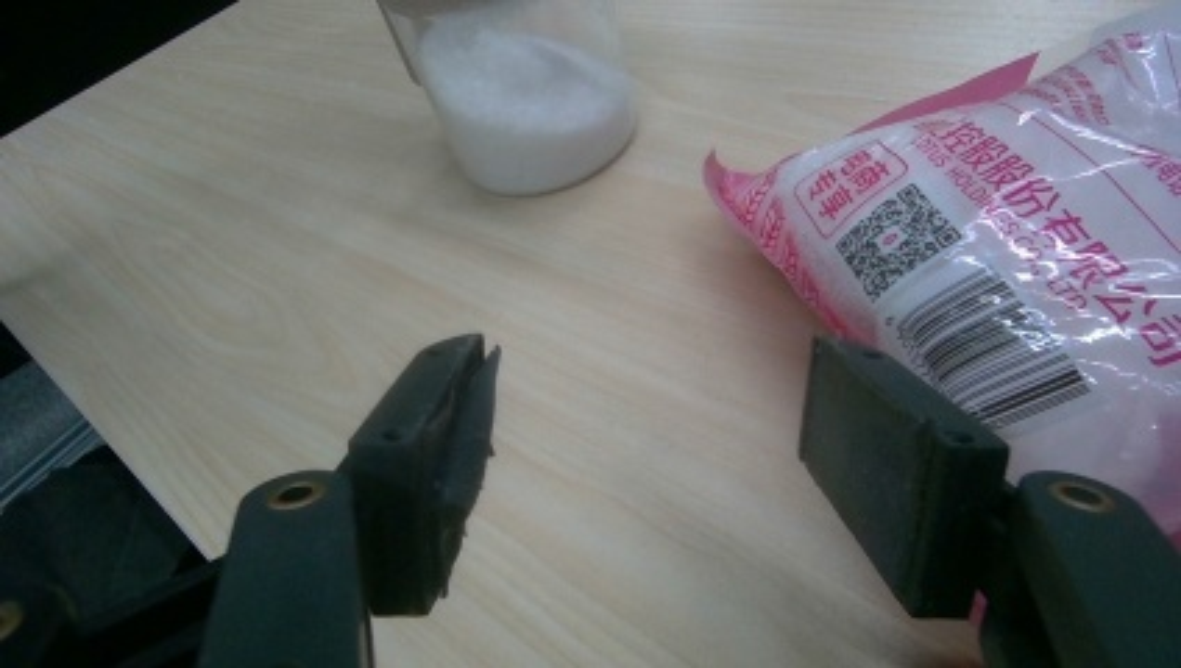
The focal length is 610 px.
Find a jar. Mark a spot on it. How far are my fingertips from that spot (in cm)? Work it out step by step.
Where the fingertips would meet: pixel (637, 369), depth ≈ 11.2 cm
Jar: pixel (513, 62), depth ≈ 20.2 cm
Ahead = object depth − fingertip depth = 20.2 − 11.2 = 9.0 cm
Right of the fingertips ≈ -3.4 cm
Down from the fingertips ≈ -9.7 cm
Straight-line distance = √(ahead² + right² + down²) = √(9.0² + (-3.4)² + (-9.7)²) = 13.7 cm
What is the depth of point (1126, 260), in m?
0.10
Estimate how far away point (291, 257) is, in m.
0.26
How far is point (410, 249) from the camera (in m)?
0.24
